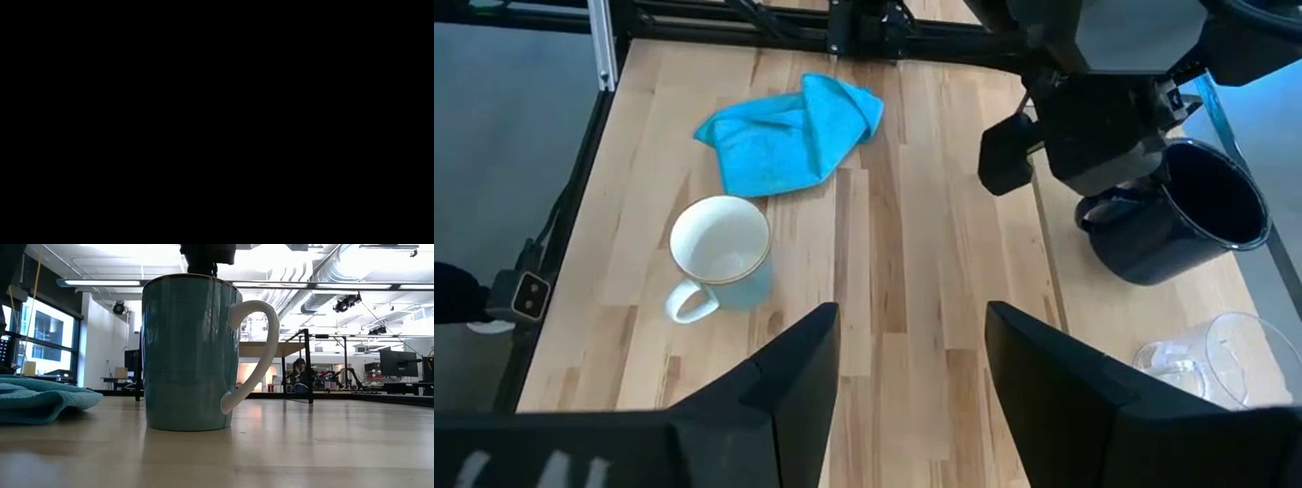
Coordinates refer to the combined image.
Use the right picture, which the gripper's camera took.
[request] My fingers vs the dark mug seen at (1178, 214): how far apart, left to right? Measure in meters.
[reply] right by 0.218
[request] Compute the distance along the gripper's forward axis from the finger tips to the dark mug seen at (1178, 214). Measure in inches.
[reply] 8.7
